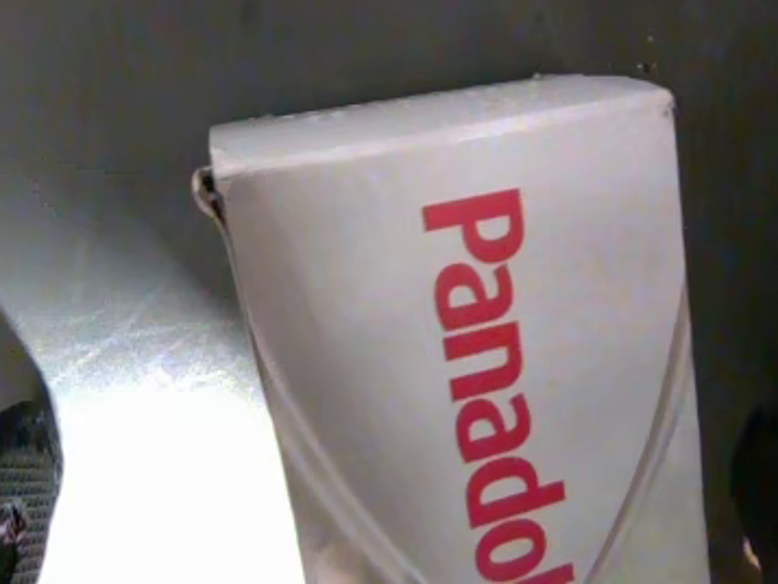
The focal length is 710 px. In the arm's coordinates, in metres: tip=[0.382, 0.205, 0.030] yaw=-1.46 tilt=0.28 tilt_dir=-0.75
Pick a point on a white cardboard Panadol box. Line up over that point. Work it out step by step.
White cardboard Panadol box: pixel (454, 223)
Spot straight below the gripper: (386, 443)
Gap right in the image: about 0.004 m
Gap up in the image: about 0.036 m
Image right, in the arm's axes = (cos(yaw), sin(yaw)) = (cos(-1.46), sin(-1.46)) = (0.111, -0.994)
Image up, in the arm's axes = (-sin(yaw), cos(yaw)) = (0.994, 0.111)
Move = gap right * image right + gap up * image up = 0.004 * (0.111, -0.994) + 0.036 * (0.994, 0.111) = (0.036, 0.000) m
New position = tip + move = (0.382, 0.205) + (0.036, 0.000) = (0.418, 0.205) m
Distance to move = sqrt(0.036^2 + 0.000^2) = 0.036 m
Lined up already (within 0.02 m)? 0.036 >= 0.02, so no
